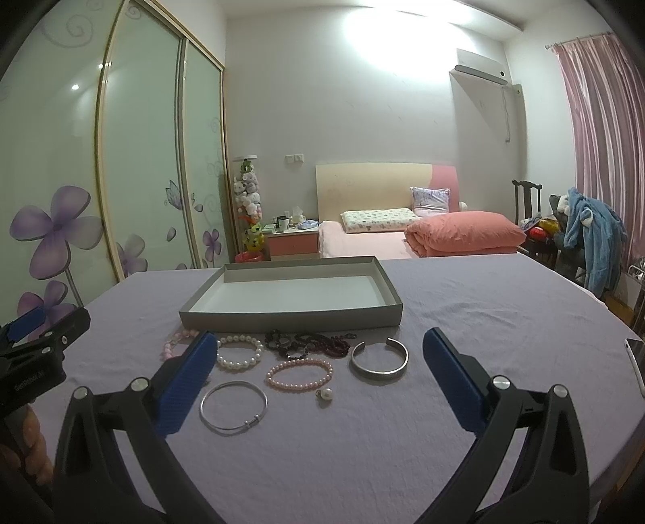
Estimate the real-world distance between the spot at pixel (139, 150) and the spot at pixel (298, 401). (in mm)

Approximately 1414 millimetres.

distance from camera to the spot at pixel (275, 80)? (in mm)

Approximately 1941 millimetres.

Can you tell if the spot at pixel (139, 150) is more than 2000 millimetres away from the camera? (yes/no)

no

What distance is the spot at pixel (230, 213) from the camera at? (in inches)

91.0 inches from the camera.

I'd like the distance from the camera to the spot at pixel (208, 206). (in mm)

1841 millimetres, roughly.

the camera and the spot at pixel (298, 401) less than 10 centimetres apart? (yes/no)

no

